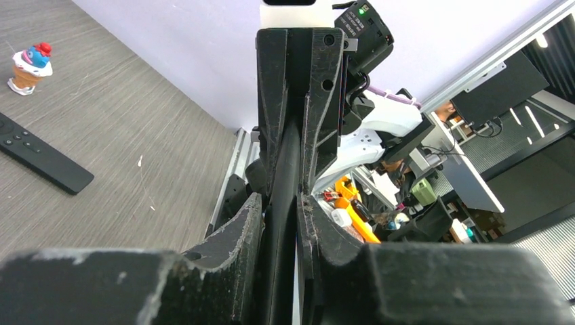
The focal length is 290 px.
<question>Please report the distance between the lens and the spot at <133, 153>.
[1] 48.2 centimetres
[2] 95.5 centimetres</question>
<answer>1</answer>
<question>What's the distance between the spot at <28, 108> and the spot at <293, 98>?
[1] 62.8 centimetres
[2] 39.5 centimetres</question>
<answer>2</answer>
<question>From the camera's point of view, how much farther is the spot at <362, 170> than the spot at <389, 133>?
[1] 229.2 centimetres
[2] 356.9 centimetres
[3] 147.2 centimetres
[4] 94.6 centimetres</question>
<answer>4</answer>
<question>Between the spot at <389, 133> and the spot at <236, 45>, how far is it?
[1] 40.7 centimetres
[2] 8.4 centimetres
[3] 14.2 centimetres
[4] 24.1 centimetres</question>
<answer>1</answer>
